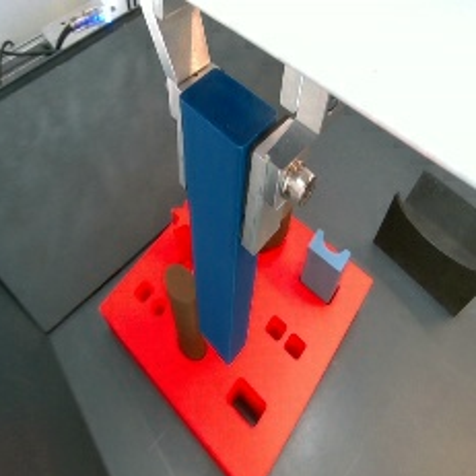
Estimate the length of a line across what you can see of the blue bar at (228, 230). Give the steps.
Actual span ≈ 15.4 cm
Opposite edges: (228, 77), (228, 361)
Apparent span = 361 − 77 = 284 px
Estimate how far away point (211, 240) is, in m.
0.163
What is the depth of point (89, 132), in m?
0.421
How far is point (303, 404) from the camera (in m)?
0.320
